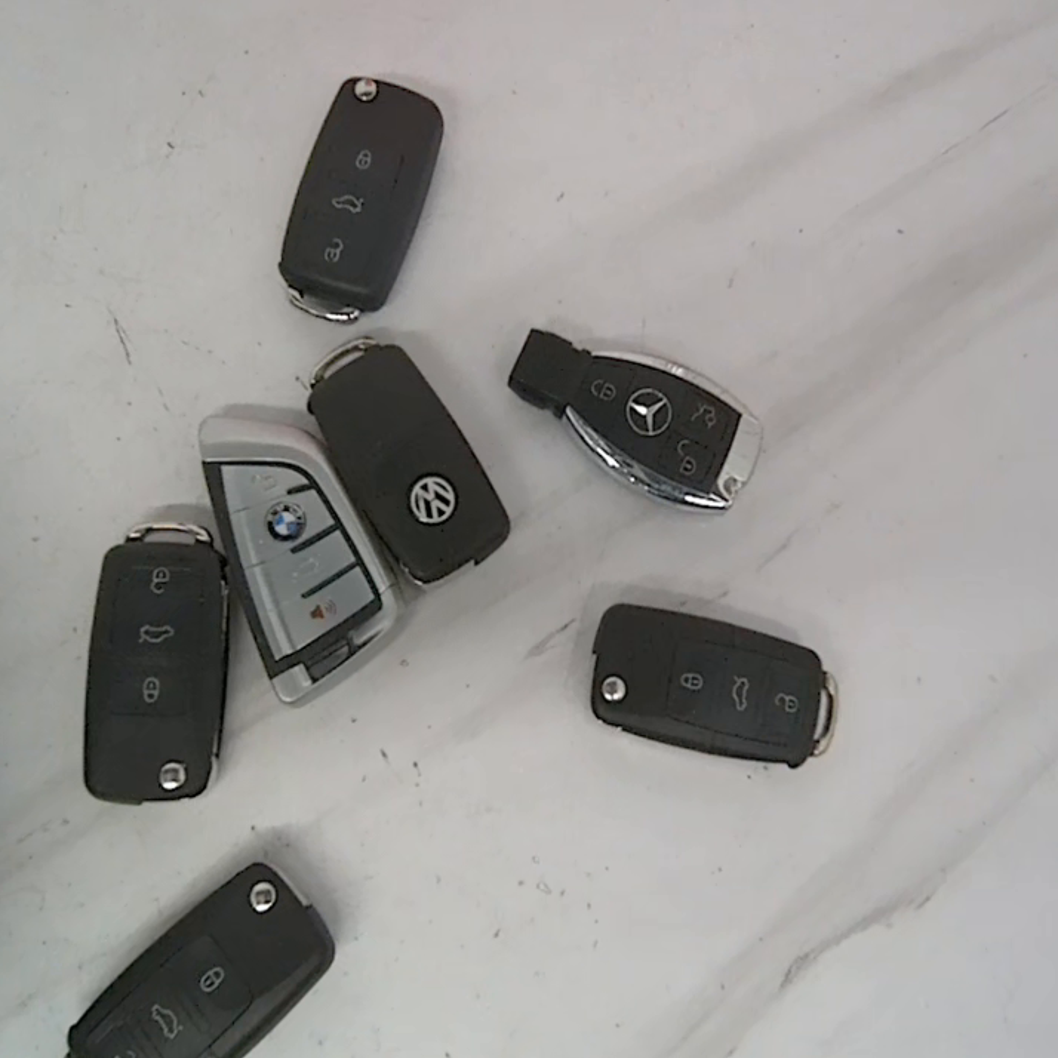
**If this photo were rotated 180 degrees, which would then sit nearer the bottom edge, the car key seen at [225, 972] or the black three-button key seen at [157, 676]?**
The black three-button key

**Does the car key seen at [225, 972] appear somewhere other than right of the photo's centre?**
Yes

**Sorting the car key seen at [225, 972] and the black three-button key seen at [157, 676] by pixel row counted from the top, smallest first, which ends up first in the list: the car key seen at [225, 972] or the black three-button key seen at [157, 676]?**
The black three-button key

